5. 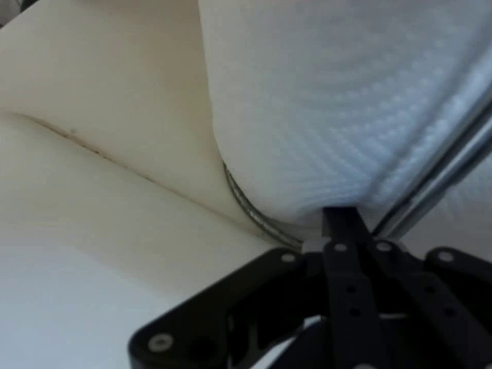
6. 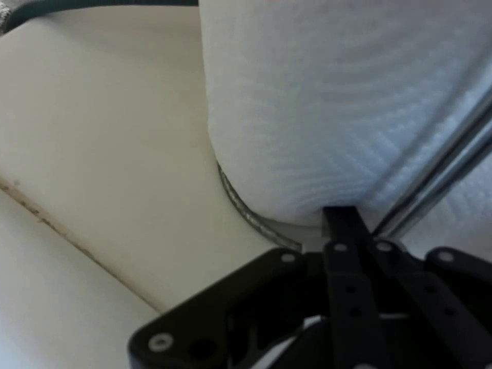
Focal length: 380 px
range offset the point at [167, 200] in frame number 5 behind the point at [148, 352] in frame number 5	10.9 centimeters
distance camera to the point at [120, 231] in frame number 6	18.3 centimeters
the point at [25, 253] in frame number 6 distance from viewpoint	16.6 centimeters
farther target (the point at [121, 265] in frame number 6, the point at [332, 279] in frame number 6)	the point at [121, 265] in frame number 6
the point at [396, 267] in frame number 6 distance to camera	11.2 centimeters
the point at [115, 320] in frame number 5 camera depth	16.8 centimeters
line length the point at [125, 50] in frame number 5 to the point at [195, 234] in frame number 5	13.6 centimeters
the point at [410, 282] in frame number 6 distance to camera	9.7 centimeters
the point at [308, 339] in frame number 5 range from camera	8.7 centimeters
